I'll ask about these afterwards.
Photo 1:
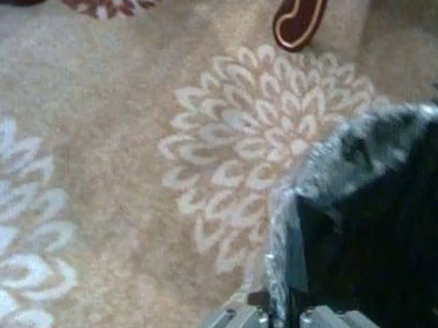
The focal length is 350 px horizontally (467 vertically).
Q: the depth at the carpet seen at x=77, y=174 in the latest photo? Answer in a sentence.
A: The picture puts the carpet seen at x=77, y=174 in the latest photo at a depth of 0.538 meters.
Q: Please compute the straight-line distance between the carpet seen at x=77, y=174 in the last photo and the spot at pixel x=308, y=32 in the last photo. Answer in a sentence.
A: The segment joining the carpet seen at x=77, y=174 in the last photo and the spot at pixel x=308, y=32 in the last photo has a length of 0.453 meters.
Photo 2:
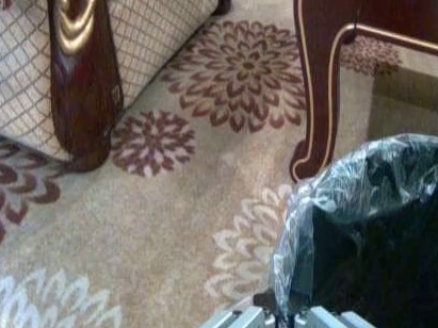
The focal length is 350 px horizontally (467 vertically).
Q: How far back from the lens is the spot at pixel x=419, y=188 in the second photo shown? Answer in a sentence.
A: The depth of the spot at pixel x=419, y=188 in the second photo shown is 0.219 meters.
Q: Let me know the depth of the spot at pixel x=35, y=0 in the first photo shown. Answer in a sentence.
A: The distance between the lens and the spot at pixel x=35, y=0 in the first photo shown is 0.728 meters.
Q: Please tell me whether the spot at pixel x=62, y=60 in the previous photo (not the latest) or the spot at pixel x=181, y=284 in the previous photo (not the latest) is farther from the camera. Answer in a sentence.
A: Comparing the spot at pixel x=181, y=284 in the previous photo (not the latest) and the spot at pixel x=62, y=60 in the previous photo (not the latest), the more distant object is the spot at pixel x=62, y=60 in the previous photo (not the latest).
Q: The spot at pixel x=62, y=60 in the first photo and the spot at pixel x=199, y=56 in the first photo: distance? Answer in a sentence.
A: The real-world distance between the spot at pixel x=62, y=60 in the first photo and the spot at pixel x=199, y=56 in the first photo is approximately 0.244 meters.
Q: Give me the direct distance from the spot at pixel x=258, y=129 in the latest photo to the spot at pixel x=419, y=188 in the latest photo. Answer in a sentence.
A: As the crow flies, the spot at pixel x=258, y=129 in the latest photo to the spot at pixel x=419, y=188 in the latest photo is 0.755 meters.
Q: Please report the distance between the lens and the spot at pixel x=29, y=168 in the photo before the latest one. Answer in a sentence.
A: The spot at pixel x=29, y=168 in the photo before the latest one has a depth from the camera of 0.540 meters.
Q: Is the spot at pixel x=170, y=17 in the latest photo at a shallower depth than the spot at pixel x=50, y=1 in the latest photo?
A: no
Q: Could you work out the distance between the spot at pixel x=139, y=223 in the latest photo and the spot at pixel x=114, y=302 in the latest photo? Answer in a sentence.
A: Taking depth into account, the spot at pixel x=139, y=223 in the latest photo and the spot at pixel x=114, y=302 in the latest photo are 0.152 meters apart.
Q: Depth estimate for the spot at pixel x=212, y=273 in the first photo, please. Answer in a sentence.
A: The estimated depth of the spot at pixel x=212, y=273 in the first photo from the camera is 0.464 meters.
